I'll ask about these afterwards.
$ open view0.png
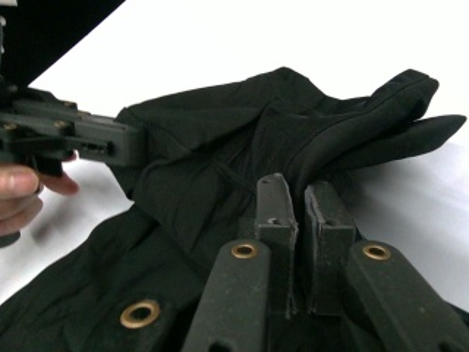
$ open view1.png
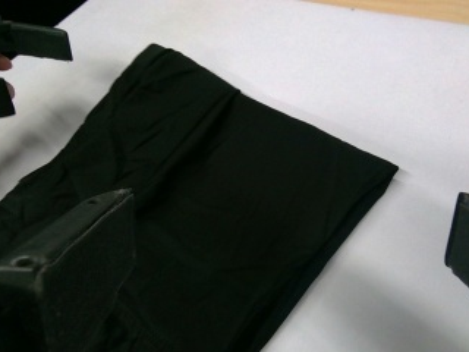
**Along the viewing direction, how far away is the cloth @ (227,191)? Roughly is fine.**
The depth is 0.19 metres.

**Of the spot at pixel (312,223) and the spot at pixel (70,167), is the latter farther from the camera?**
yes

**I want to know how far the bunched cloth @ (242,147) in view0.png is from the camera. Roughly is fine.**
Close to 0.18 metres.

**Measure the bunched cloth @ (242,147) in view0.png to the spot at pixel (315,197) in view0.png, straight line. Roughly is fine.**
My estimate is 0.09 metres.

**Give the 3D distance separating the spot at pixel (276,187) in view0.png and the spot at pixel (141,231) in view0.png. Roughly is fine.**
About 0.14 metres, straight-line.

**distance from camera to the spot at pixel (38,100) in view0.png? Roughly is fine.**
About 0.22 metres.

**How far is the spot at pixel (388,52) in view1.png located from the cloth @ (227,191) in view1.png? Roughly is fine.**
About 0.15 metres, straight-line.

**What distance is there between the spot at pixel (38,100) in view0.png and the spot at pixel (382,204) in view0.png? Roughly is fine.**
About 0.23 metres apart.

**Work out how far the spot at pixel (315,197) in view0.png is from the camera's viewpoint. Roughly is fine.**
0.09 metres or so.

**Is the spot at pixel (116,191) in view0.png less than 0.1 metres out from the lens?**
no

